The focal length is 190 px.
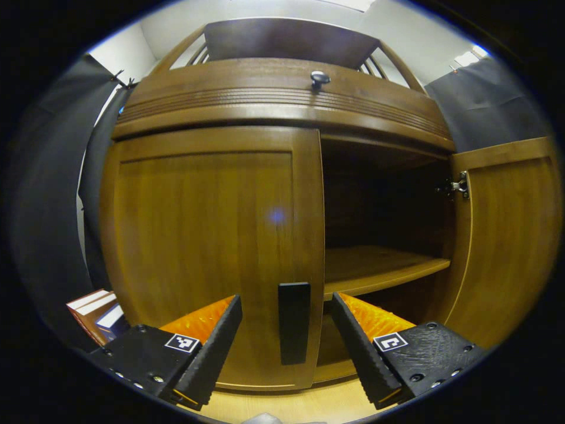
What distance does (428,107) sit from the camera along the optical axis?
0.662 ft

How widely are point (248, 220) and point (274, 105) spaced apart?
0.139m

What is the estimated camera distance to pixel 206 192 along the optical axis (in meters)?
0.164

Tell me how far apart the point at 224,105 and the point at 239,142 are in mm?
58

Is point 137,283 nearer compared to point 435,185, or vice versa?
point 137,283

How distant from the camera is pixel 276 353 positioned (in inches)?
6.71

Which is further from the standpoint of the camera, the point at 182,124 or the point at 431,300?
the point at 431,300

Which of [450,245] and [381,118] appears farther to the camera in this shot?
[450,245]

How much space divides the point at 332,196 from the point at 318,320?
42.8cm

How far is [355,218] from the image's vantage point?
551 millimetres

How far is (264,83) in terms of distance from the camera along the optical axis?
172 mm

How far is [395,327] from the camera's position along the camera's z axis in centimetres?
7.6

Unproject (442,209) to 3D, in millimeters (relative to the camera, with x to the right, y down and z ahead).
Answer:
(287, -6, 250)

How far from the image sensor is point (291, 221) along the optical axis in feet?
0.574

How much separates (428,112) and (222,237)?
0.376 meters

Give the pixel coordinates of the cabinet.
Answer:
[281,100]

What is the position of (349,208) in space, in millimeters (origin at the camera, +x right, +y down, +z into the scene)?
(205, -12, 548)

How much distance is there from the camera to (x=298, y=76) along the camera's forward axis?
177 mm
